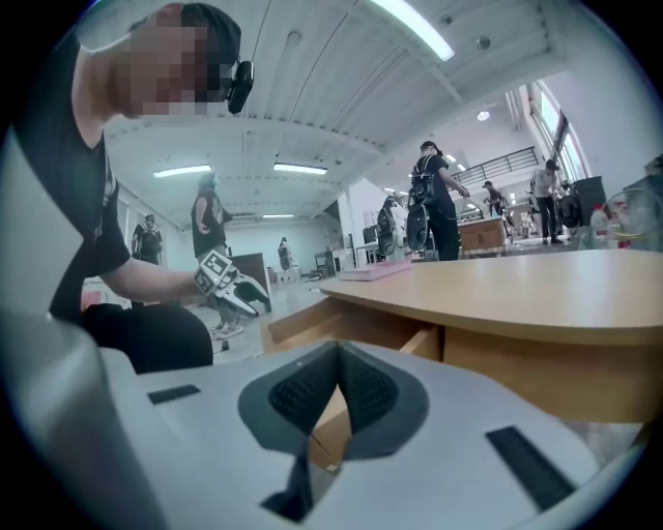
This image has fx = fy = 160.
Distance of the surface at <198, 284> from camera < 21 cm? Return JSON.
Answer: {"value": false}
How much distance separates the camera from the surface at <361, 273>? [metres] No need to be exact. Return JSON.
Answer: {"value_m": 0.46}
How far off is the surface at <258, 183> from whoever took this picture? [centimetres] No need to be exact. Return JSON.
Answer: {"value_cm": 373}
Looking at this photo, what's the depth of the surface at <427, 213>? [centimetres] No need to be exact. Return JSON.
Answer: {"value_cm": 133}
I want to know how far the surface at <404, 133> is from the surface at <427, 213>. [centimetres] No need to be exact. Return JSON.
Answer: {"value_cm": 246}
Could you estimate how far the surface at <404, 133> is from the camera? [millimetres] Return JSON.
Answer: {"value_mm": 2450}
